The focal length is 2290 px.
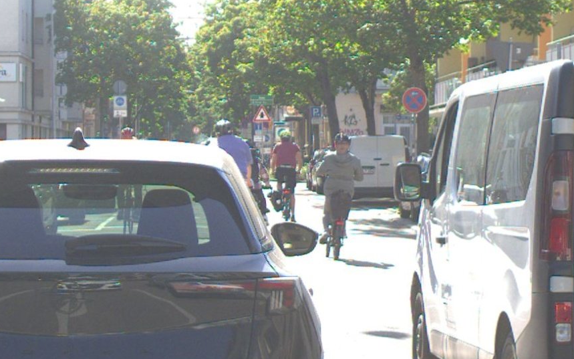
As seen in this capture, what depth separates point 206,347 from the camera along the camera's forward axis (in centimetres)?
760

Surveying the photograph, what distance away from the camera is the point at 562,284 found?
10.0m

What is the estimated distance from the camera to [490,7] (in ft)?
188

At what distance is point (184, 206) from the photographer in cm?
777

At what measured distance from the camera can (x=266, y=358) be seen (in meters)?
7.62

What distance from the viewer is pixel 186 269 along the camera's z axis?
7.64 meters

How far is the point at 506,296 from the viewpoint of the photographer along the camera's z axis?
1165 cm
